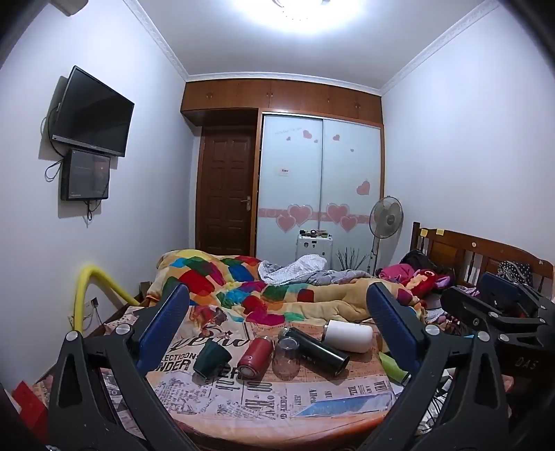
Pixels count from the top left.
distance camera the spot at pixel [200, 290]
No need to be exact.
88cm
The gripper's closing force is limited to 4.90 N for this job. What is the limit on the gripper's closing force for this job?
The gripper's closing force is limited to 4.90 N.
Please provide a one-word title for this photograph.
Bedroom
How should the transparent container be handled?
Gently, with a light grip
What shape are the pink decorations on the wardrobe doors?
Heart shapes
